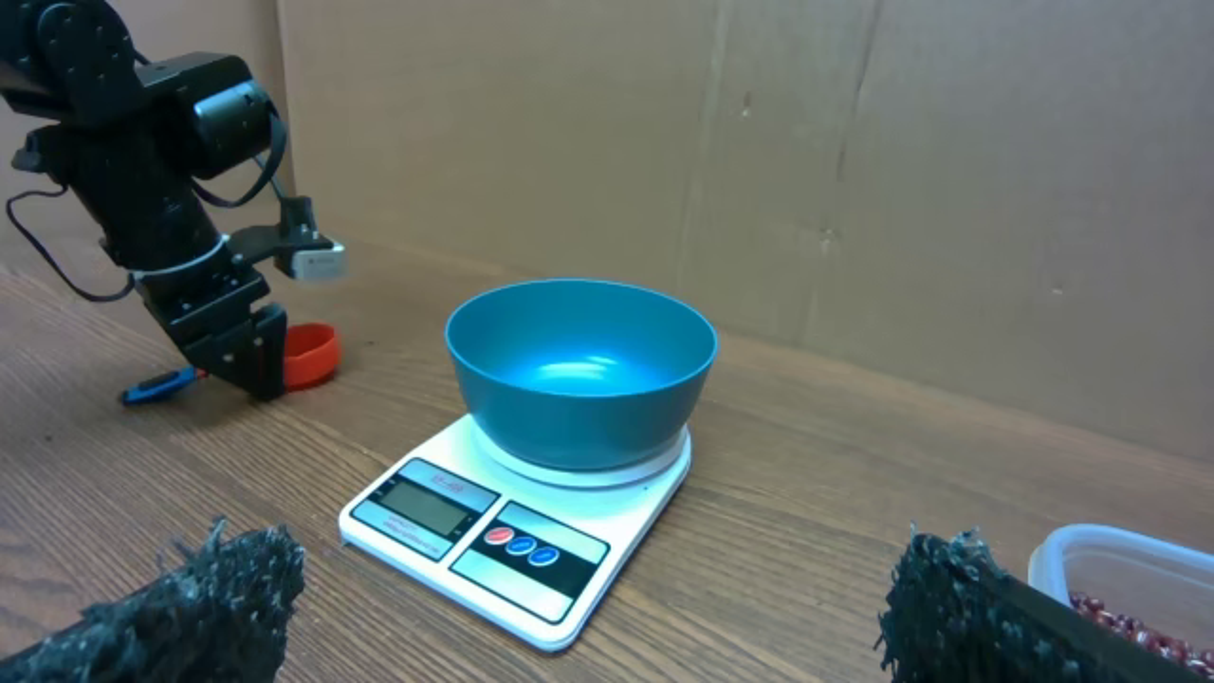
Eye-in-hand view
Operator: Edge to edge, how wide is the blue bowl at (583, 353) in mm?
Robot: Approximately 136 mm.
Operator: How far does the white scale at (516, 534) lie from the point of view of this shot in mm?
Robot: Approximately 333 mm.
